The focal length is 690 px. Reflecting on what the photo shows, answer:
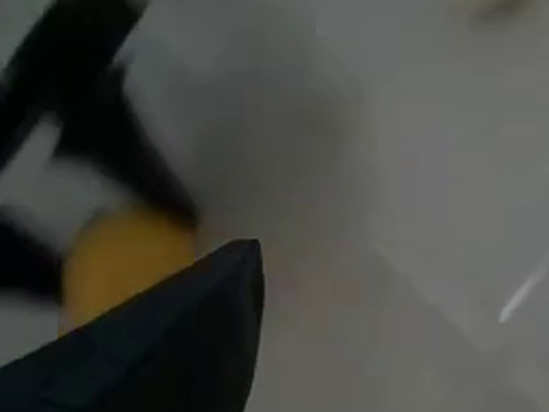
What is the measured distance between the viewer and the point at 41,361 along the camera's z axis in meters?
0.07

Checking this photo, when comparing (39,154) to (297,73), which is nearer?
(297,73)

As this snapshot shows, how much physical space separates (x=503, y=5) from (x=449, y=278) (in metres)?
0.11

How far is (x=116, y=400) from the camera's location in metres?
0.07

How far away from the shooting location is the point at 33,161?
431mm

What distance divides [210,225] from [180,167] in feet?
0.12

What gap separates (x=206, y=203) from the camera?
0.36 metres

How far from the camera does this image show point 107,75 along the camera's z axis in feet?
0.91

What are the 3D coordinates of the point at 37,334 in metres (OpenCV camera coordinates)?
(-0.127, 0.069, 0.418)

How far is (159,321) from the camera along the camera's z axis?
8.1 centimetres

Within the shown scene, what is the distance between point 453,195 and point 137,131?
0.13 metres

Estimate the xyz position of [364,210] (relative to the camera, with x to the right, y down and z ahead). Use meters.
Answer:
(0.040, 0.002, 0.303)

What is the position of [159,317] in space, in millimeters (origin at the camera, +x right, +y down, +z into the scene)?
(-12, 12, 83)

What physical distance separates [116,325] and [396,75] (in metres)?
0.24

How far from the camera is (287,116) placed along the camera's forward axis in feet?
1.08

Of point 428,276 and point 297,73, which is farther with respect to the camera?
point 297,73

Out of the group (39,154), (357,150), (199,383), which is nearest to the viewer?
(199,383)

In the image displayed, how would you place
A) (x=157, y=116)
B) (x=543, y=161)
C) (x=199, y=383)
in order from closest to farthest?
(x=199, y=383) < (x=543, y=161) < (x=157, y=116)

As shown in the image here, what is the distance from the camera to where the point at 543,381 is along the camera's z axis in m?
0.26

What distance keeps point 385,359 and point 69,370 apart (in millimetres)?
237

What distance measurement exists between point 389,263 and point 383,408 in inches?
2.36

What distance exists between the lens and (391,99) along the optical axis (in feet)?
0.98

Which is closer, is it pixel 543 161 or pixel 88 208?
pixel 543 161
